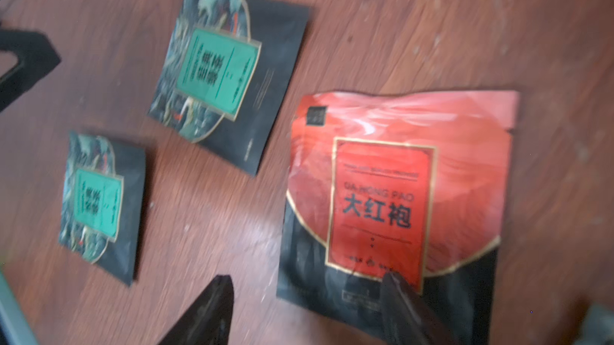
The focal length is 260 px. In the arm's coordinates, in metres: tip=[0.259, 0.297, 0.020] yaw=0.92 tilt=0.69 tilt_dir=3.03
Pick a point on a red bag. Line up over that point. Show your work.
Red bag: pixel (381, 206)
Where the gripper would land: (321, 277)
Error right in the picture ≈ 0.025 m
Error up in the picture ≈ 0.029 m
Picture right, in the arm's axes = (cos(yaw), sin(yaw)) = (cos(0.92), sin(0.92)) = (0.606, 0.796)
Picture up, in the arm's axes = (-sin(yaw), cos(yaw)) = (-0.796, 0.606)
Move = error right × picture right + error up × picture up = 0.025 × (0.606, 0.796) + 0.029 × (-0.796, 0.606) = (-0.008, 0.037) m
New position = tip + move = (0.259, 0.297) + (-0.008, 0.037) = (0.251, 0.334) m
Length of the move = √((-0.008)² + 0.037²) = 0.038 m
Lined up before the move (within 0.02 m)? 0.038 ≥ 0.02, so no
